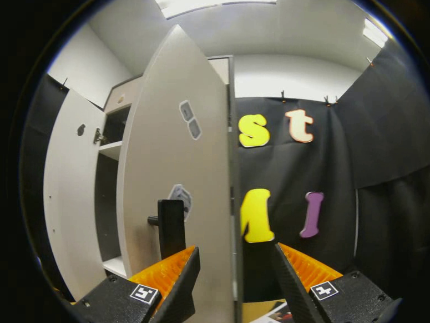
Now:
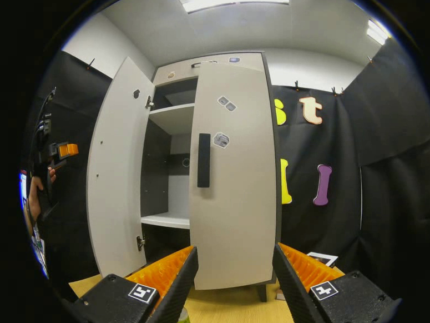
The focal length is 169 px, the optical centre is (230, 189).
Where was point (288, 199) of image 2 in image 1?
[269, 236]
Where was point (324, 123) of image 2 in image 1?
[315, 141]
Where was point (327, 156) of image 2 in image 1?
[318, 180]
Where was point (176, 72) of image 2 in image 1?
[126, 95]
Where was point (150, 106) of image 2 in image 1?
[99, 140]
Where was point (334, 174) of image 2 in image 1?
[326, 201]
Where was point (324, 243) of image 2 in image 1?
hidden
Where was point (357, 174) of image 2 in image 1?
[352, 199]
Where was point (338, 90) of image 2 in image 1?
[332, 100]
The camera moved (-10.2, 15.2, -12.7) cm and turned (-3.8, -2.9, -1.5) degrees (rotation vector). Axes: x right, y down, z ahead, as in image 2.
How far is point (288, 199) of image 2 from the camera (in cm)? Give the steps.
In image 1: (269, 236)
Lens distortion: too large to triangulate
Depth by eye ~ 95.3 cm
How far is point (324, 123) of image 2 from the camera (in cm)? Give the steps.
In image 1: (315, 141)
Lens distortion: too large to triangulate
Depth by eye ~ 96.7 cm
